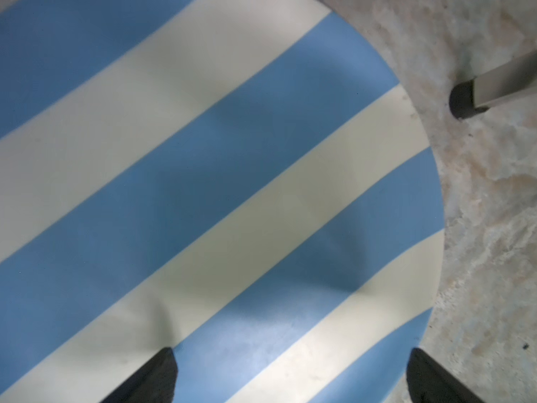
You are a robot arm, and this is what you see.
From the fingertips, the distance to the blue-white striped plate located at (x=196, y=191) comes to 72 millimeters.
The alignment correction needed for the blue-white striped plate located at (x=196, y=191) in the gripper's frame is 37 millimeters left and 53 millimeters up.
